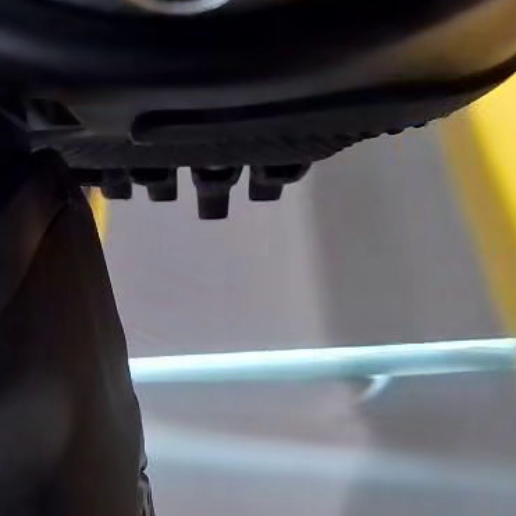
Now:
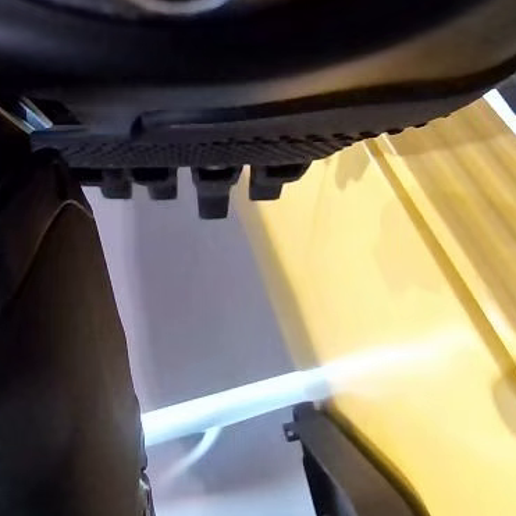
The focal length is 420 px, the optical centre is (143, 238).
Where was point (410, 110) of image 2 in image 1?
on the gripper
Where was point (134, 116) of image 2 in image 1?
on the gripper
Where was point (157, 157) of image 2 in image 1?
on the gripper
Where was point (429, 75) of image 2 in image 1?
on the gripper
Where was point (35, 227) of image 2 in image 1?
on the gripper
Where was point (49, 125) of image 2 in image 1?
on the gripper
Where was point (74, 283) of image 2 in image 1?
on the gripper
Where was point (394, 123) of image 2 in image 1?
on the gripper
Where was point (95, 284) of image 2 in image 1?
on the gripper
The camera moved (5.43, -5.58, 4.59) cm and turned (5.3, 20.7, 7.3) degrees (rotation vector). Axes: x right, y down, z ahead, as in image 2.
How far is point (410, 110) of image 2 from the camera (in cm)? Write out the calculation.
In image 1: it moves with the camera, so can't triangulate
Estimated depth ≈ 6.6 cm
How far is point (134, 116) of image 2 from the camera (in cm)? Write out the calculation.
In image 1: it moves with the camera, so can't triangulate
Estimated depth ≈ 6.8 cm
